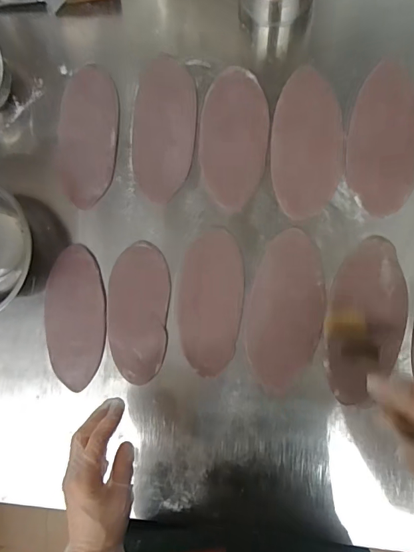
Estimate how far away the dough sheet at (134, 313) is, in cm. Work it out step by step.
Edge pixels: (138, 241), (138, 385)
True size ~ 19.3 cm
Apparent size = 385 - 241 = 144 px
Focal length ~ 400 px
Distance = focal length * true size / apparent size = 400 * 19.3 / 144 = 53.6 cm
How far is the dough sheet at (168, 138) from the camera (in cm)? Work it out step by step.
Edge pixels: (167, 55), (161, 203)
True size ~ 19.5 cm
Apparent size = sqrt((167 - 161)**2 + (203 - 55)**2) = 148 px
Distance = focal length * true size / apparent size = 400 * 19.5 / 148 = 52.7 cm
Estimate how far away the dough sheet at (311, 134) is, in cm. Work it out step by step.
Edge pixels: (306, 66), (306, 219)
True size ~ 19.1 cm
Apparent size = 219 - 66 = 153 px
Distance = focal length * true size / apparent size = 400 * 19.1 / 153 = 49.9 cm
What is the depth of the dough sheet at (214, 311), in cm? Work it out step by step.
Edge pixels: (210, 228), (210, 377)
True size ~ 19.6 cm
Apparent size = 377 - 228 = 149 px
Distance = focal length * true size / apparent size = 400 * 19.6 / 149 = 52.6 cm
